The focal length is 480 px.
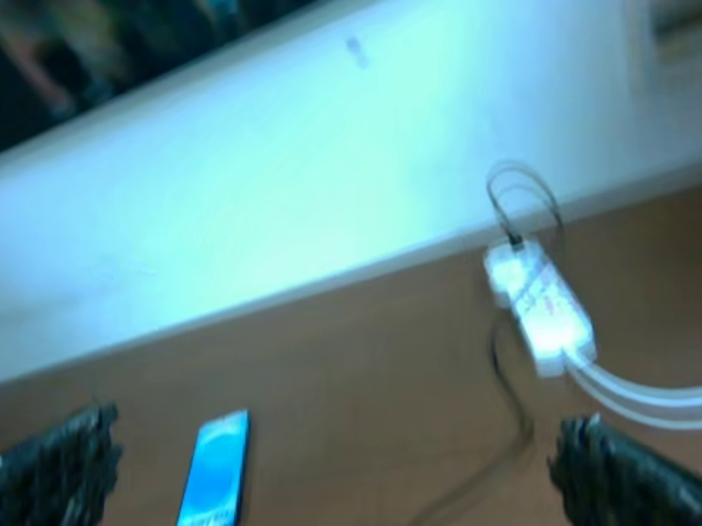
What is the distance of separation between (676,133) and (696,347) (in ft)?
1.25

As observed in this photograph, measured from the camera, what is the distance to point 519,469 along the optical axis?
1.395 ft

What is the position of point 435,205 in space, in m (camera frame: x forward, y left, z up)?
(0.759, -0.133, 0.092)

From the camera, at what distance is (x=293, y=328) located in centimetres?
74.7

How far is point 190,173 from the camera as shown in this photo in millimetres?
740

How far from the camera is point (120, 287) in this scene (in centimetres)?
85.0

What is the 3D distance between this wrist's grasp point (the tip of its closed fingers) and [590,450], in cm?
4.7

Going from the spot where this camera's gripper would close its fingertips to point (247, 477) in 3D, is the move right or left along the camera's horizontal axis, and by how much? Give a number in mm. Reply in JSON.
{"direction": "left", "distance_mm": 114}

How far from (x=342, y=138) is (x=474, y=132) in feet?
0.64

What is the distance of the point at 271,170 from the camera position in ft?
2.41

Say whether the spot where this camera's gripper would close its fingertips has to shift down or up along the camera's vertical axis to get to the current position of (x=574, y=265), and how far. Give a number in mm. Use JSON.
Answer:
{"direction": "up", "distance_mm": 32}

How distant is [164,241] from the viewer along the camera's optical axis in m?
0.80

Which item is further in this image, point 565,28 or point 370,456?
point 565,28

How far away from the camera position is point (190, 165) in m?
0.73

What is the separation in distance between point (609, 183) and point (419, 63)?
0.35 m

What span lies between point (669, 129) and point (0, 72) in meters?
0.98

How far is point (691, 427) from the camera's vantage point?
0.40 metres

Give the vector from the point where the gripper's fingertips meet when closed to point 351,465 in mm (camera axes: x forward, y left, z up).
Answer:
(399, -3, -176)

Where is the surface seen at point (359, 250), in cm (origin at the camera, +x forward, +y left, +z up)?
(80.2, -1.3, 2.1)

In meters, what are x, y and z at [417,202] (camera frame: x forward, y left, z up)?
(0.756, -0.105, 0.096)

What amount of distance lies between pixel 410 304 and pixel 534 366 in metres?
0.21

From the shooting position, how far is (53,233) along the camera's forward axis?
2.621 ft

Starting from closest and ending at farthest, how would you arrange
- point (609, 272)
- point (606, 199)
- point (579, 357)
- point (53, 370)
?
point (579, 357) < point (609, 272) < point (606, 199) < point (53, 370)

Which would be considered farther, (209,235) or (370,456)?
(209,235)

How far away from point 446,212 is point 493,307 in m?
0.21

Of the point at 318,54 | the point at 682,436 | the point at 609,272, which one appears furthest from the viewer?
the point at 318,54
